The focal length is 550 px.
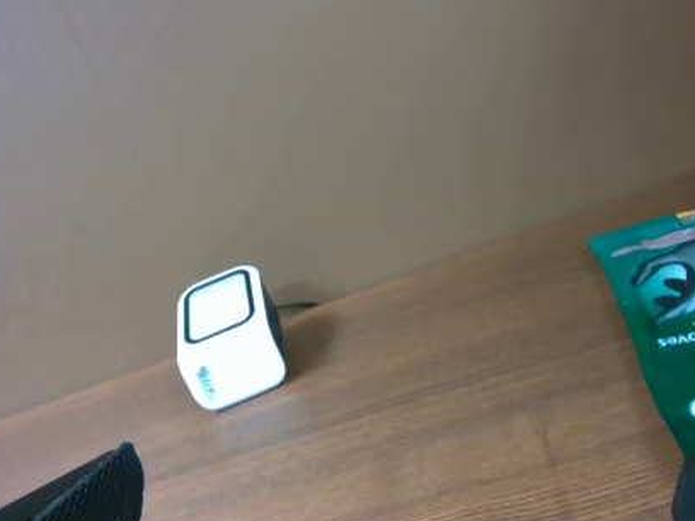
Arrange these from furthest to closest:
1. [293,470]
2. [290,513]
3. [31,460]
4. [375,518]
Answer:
[31,460]
[293,470]
[290,513]
[375,518]

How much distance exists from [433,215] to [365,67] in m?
0.173

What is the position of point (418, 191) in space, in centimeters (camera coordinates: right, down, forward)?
(8.0, -7.6, 60.7)

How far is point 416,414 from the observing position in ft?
1.336

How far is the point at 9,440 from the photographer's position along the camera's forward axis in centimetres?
67.1

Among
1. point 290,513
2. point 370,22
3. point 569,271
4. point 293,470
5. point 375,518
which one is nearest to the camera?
point 375,518

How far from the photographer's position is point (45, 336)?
0.691 meters

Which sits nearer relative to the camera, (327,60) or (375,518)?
(375,518)

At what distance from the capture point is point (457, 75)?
0.558m

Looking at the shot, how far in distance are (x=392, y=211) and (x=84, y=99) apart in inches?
12.99

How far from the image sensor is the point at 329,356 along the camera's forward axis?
541 millimetres

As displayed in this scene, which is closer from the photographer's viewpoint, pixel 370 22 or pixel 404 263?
pixel 370 22

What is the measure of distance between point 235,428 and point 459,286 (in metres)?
0.253

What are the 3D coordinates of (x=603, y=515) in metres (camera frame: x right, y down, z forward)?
(0.134, 0.133, 0.271)

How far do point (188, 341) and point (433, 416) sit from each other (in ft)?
0.835

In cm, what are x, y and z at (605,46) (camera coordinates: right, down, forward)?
(26.3, -21.8, 54.0)

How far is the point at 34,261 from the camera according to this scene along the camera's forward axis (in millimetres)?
654

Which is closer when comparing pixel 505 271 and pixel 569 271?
pixel 569 271

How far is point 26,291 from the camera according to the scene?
0.669m

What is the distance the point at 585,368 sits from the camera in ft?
1.234

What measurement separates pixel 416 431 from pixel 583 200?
1.180 feet

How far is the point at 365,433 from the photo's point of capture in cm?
41.4

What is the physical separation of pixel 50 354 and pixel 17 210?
0.596ft
